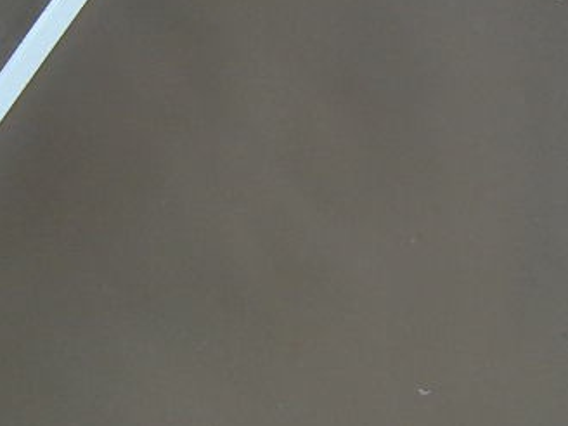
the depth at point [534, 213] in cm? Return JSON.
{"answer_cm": 24.2}
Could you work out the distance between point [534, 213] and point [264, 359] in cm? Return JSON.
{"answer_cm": 9.4}
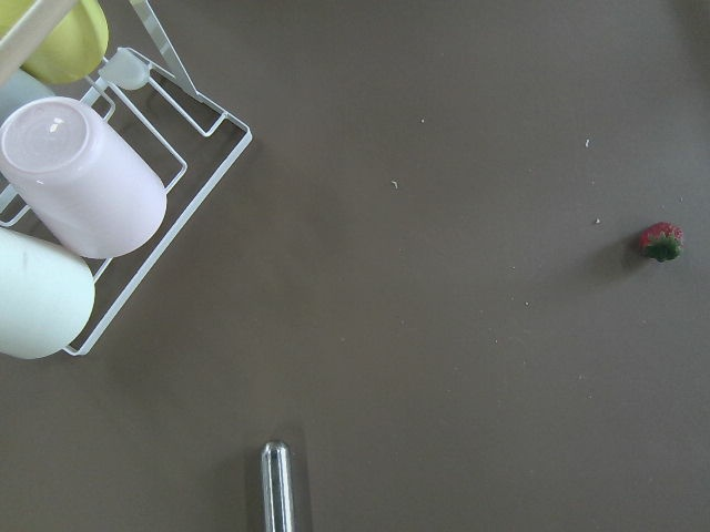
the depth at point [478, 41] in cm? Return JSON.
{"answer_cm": 46.5}
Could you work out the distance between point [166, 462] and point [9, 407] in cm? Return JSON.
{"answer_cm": 13.0}
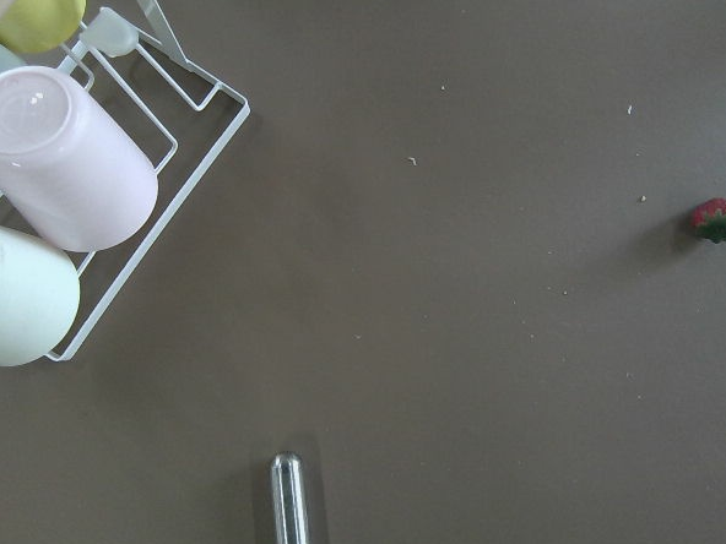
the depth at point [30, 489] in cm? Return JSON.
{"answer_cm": 38.1}
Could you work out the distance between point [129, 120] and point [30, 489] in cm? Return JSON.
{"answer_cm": 26.7}
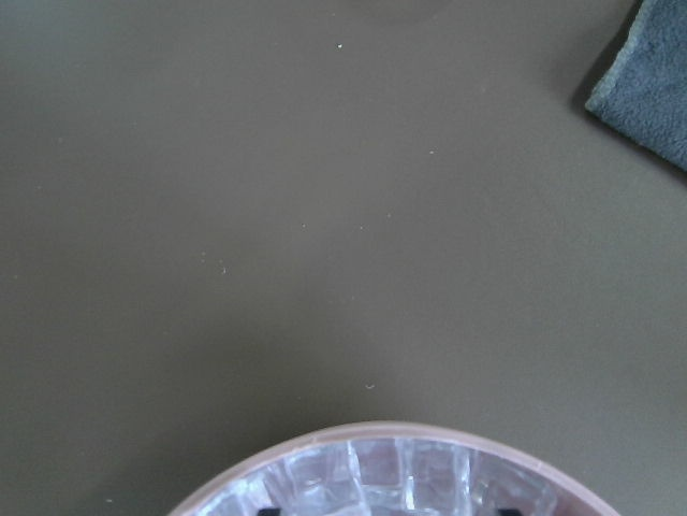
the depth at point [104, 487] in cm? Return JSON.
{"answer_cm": 24.8}
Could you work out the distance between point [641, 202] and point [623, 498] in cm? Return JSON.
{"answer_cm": 14.6}
